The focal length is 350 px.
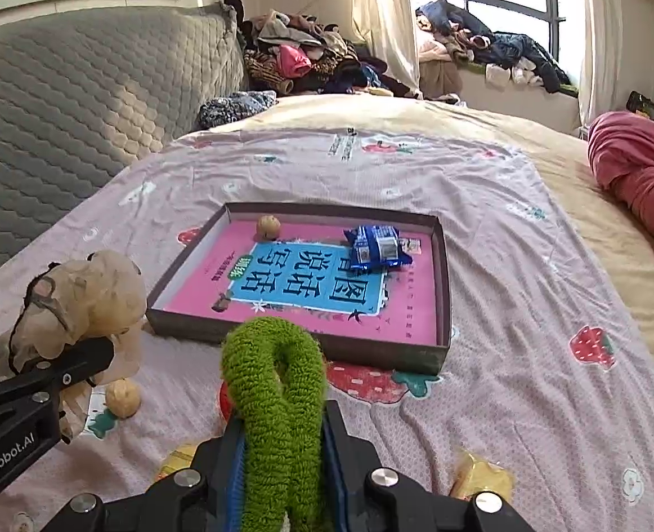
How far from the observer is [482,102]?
232.2 cm

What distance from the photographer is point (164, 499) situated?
0.056 meters

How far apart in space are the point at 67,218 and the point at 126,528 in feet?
2.238

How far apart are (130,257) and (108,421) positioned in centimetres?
27.9

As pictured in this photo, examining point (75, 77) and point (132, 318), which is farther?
point (75, 77)

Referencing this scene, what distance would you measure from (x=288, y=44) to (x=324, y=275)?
5.751ft

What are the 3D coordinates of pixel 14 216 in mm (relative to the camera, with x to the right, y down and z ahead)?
(-657, -144, 515)

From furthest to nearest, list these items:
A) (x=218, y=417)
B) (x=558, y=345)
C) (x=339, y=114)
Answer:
(x=339, y=114)
(x=558, y=345)
(x=218, y=417)

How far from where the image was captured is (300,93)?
5.484 ft

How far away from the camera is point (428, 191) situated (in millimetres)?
548

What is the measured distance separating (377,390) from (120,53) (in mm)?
1161

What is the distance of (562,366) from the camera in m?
0.270

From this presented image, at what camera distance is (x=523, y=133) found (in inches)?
42.71

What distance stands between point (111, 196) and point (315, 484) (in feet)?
2.414

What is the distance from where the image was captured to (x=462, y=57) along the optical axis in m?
2.161

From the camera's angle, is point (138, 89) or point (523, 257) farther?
point (138, 89)

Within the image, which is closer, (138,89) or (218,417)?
(218,417)

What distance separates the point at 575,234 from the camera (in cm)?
45.8

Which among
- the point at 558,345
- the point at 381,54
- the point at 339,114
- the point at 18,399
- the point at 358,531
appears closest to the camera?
the point at 358,531

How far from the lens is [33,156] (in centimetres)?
55.4

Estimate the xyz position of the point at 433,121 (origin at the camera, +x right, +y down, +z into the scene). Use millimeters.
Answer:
(375, -510, 1093)

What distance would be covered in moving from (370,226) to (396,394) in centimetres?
22.1

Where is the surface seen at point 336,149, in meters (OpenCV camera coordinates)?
(0.025, -0.264, 0.751)
